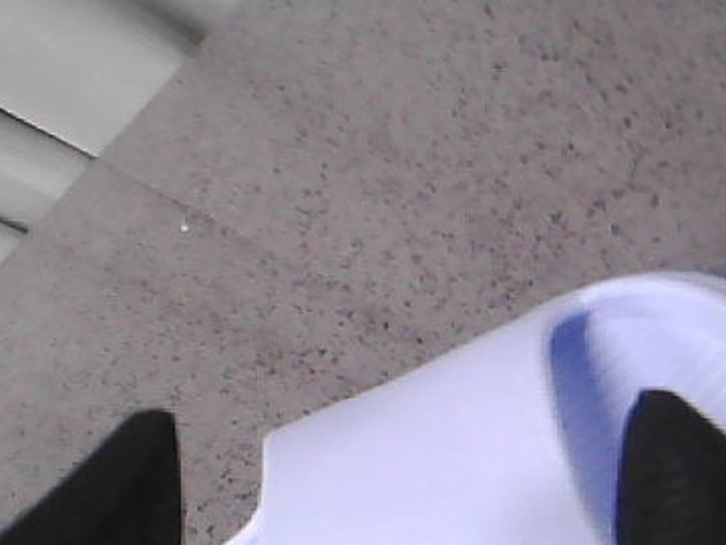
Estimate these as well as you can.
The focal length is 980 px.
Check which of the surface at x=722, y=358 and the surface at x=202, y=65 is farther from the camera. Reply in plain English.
For the surface at x=722, y=358 versus the surface at x=202, y=65, the deeper object is the surface at x=202, y=65.
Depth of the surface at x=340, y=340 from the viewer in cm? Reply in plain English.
Looking through the camera, the surface at x=340, y=340 is about 34.6 cm away.
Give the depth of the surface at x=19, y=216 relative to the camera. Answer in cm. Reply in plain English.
Along the camera's viewing axis, the surface at x=19, y=216 is 64.3 cm out.
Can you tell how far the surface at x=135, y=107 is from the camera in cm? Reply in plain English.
The camera is separated from the surface at x=135, y=107 by 59.2 cm.
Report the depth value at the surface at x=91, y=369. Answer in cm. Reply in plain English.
Along the camera's viewing axis, the surface at x=91, y=369 is 48.8 cm out.
